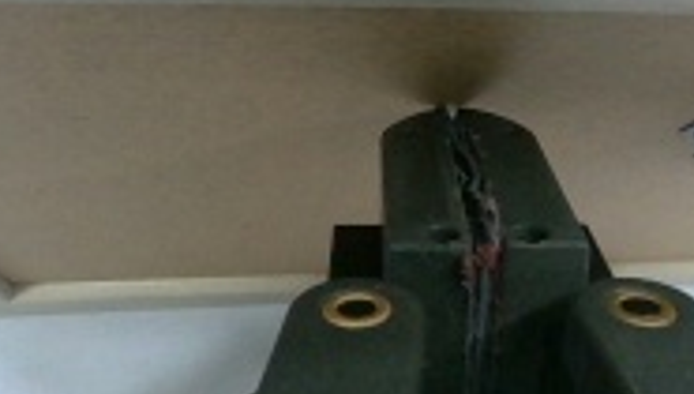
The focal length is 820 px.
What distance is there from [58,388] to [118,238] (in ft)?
0.156

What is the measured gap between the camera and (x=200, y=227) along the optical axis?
19.0 centimetres

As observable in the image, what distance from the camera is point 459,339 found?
0.083 metres

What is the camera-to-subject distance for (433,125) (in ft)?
0.351

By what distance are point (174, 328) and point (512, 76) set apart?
0.493 ft

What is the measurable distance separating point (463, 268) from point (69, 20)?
0.048 metres

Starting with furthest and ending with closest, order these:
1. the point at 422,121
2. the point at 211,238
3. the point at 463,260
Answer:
the point at 211,238 > the point at 422,121 > the point at 463,260

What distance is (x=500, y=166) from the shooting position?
0.094m

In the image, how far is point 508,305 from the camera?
82 millimetres

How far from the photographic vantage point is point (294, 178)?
162mm

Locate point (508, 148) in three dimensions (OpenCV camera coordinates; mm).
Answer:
(20, -6, 98)

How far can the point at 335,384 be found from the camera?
6.5 centimetres

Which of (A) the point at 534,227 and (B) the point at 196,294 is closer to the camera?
(A) the point at 534,227

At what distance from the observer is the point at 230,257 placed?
213 millimetres

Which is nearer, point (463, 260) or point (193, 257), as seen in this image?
point (463, 260)

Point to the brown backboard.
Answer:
[140, 136]

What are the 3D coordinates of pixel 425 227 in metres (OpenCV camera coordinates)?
(0.008, 0.003, 0.085)
